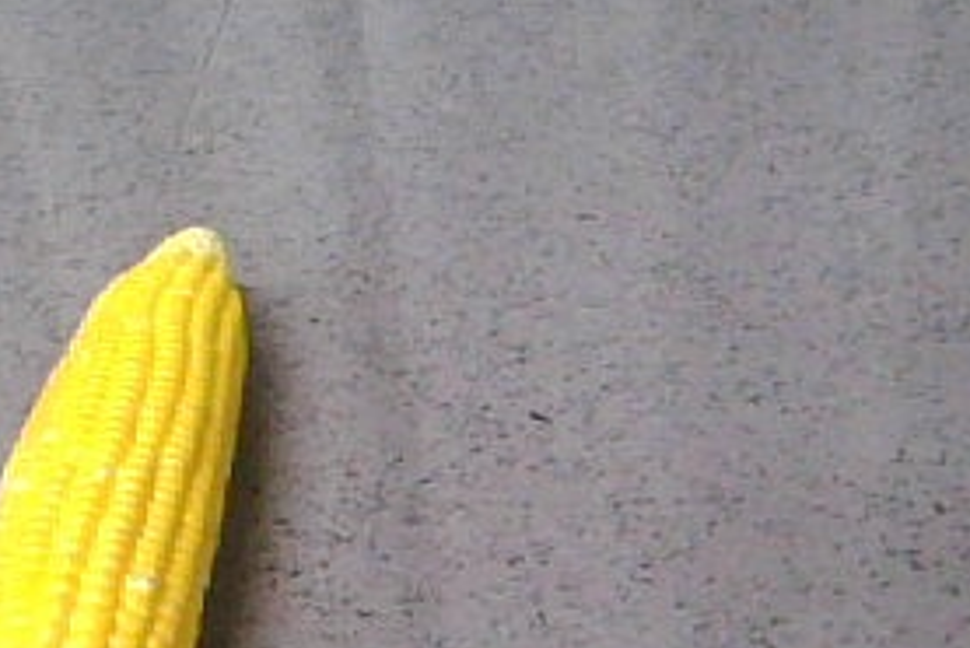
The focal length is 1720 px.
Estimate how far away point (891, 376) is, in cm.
44.2
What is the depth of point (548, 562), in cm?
39.7
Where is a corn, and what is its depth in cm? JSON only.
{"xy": [71, 621], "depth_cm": 33.6}
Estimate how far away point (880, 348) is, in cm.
45.2
